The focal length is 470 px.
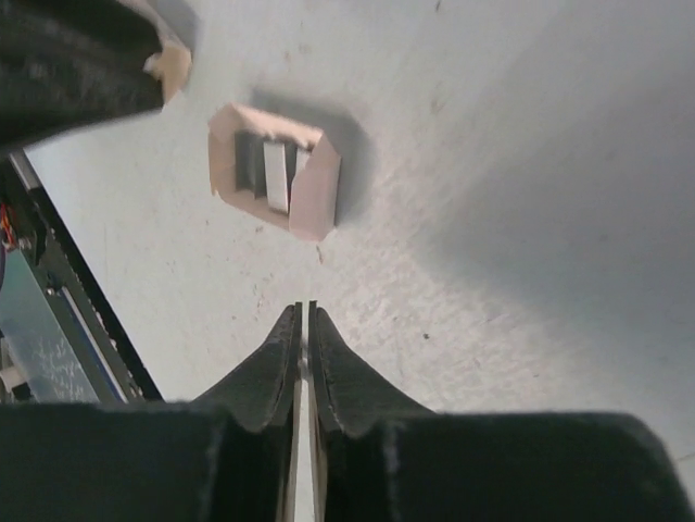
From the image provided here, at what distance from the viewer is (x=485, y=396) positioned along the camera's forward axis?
0.159m

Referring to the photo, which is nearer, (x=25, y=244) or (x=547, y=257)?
(x=547, y=257)

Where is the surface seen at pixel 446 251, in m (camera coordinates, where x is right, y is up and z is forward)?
(0.031, 0.003, 0.152)

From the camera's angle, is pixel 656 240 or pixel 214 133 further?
pixel 214 133

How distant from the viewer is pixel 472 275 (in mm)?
149

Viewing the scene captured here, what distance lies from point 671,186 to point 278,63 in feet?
0.425

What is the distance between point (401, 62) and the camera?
0.141 metres

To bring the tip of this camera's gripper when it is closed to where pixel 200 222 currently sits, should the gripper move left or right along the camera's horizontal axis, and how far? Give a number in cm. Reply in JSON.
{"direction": "left", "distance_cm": 6.4}

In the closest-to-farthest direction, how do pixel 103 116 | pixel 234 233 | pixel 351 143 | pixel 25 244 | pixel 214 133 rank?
1. pixel 103 116
2. pixel 351 143
3. pixel 214 133
4. pixel 234 233
5. pixel 25 244

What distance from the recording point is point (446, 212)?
148 millimetres

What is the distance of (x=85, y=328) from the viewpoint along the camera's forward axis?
1.440 ft

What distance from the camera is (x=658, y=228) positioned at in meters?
0.114

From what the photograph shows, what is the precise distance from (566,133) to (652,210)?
0.087 ft

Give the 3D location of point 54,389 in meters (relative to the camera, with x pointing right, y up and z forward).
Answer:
(-0.409, -0.180, 0.618)

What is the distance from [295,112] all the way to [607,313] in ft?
0.397

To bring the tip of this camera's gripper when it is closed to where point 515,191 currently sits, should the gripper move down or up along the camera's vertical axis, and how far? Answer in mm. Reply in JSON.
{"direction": "up", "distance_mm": 36}

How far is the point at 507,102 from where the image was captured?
0.126 meters

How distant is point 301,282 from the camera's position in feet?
0.668

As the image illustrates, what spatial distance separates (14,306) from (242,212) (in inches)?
23.51

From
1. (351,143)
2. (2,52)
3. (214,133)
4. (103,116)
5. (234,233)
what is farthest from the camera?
(234,233)

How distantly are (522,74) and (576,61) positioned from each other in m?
0.012

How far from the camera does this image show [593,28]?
109mm

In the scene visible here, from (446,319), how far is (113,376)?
0.380 m

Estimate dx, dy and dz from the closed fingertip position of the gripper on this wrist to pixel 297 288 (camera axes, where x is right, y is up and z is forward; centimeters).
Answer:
(-0.9, 0.5, 5.8)

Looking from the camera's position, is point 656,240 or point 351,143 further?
point 351,143

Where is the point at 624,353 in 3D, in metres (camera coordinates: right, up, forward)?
(0.072, -0.024, 0.127)

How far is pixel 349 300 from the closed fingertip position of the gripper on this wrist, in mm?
42
